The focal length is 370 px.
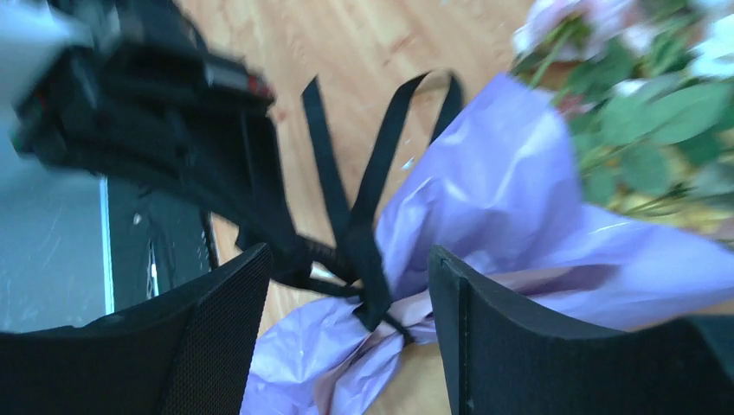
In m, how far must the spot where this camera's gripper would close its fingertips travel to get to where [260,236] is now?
0.071

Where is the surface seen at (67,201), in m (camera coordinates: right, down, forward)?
(-0.387, -0.005, 0.482)

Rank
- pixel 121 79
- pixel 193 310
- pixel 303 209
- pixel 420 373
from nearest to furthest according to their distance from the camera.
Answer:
pixel 193 310 < pixel 121 79 < pixel 420 373 < pixel 303 209

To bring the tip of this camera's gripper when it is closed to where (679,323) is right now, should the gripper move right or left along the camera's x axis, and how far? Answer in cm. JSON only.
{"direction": "right", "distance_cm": 3.6}

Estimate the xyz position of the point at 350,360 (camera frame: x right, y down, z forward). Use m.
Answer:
(-0.010, 0.114, 0.274)

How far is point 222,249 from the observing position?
40.3 centimetres

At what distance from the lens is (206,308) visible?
8.8 centimetres

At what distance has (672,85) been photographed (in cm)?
28.0

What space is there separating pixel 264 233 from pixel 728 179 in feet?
0.997

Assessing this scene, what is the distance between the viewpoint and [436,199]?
0.887 feet

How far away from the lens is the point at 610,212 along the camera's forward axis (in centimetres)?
27.3

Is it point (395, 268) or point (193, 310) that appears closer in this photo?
point (193, 310)

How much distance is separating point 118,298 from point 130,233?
76 millimetres

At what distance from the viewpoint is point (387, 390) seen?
311 millimetres

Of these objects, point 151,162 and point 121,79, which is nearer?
point 121,79

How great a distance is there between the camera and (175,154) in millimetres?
166

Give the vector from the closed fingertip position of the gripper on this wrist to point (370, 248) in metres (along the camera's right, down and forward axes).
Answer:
(0.011, 0.013, 0.131)

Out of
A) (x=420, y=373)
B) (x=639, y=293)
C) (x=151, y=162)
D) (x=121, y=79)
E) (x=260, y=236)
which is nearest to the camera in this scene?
(x=121, y=79)

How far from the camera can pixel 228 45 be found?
1.742 feet

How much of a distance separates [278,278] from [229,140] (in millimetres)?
83

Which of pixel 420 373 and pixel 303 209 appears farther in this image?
pixel 303 209

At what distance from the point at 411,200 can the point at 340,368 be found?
0.135 metres

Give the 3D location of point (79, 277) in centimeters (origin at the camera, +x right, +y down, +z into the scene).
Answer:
(-33.1, 8.5, 42.9)

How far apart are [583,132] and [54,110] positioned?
332mm

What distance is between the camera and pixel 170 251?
0.416 m

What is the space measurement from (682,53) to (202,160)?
368 mm

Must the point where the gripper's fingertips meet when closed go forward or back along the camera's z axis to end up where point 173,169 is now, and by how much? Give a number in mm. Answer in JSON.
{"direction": "forward", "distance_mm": 25}
